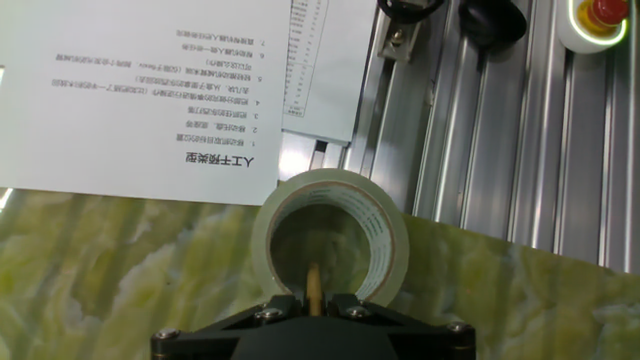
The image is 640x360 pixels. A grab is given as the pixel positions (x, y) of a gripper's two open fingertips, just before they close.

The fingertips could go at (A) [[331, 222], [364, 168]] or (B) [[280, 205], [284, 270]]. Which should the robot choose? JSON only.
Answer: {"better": "A", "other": "too_narrow"}

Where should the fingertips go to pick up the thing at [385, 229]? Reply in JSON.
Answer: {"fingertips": [[282, 172], [292, 305]]}

